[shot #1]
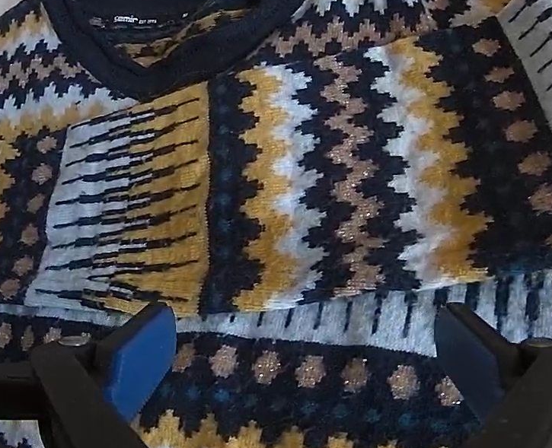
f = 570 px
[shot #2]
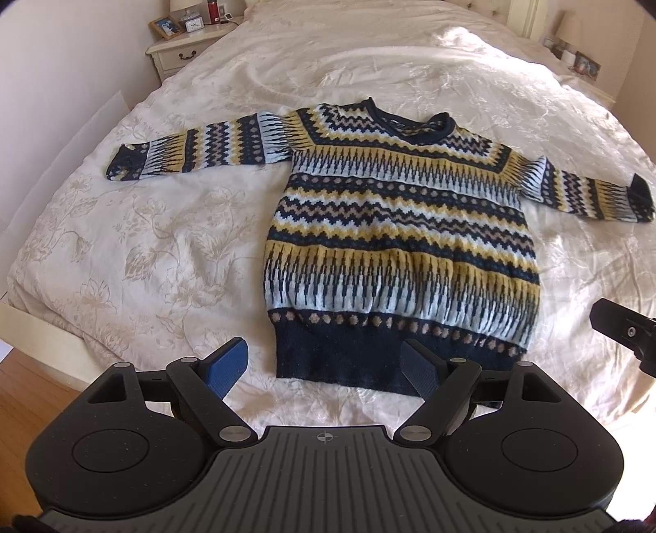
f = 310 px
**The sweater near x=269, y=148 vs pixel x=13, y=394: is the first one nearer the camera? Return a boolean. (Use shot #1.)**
False

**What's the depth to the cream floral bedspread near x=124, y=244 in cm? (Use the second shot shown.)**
~36.4 cm.

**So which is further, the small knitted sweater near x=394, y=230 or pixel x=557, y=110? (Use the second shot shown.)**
Pixel x=557, y=110.

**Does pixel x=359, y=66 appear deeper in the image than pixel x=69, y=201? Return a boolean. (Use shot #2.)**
True

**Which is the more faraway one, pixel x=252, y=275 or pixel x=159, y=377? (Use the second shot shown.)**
Pixel x=252, y=275.

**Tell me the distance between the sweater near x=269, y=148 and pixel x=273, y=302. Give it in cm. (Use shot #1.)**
~7.1 cm.

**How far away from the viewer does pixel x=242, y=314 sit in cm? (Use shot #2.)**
~36.1 cm.

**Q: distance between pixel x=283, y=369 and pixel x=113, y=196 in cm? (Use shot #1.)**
~11.7 cm.

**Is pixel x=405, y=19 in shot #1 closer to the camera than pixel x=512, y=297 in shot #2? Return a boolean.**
True

